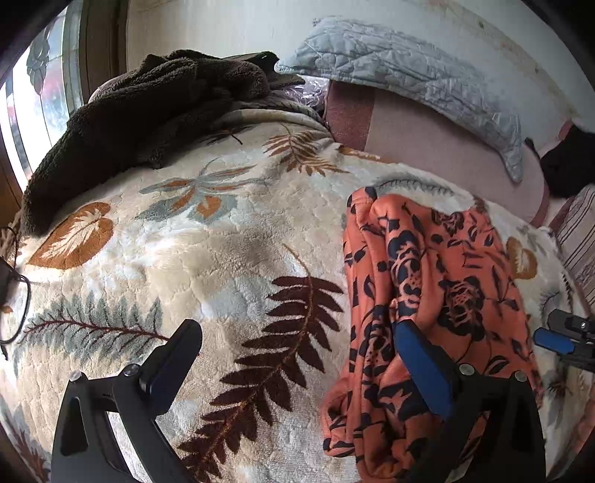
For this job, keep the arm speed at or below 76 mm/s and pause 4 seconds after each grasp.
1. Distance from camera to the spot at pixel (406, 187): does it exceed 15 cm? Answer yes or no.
Yes
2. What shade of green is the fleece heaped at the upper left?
The fleece at the upper left isn't green; it is dark brown.
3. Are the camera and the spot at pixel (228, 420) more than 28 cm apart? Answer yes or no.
No
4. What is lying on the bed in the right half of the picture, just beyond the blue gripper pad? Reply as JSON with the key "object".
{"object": "folded orange cloth with a dark floral pattern"}
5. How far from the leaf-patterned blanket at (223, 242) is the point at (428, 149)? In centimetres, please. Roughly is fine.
Estimated: 49 cm.
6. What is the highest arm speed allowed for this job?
The highest arm speed allowed is 76 mm/s.
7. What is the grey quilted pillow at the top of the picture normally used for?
It is normally used to support someone's head while they rest or sleep.
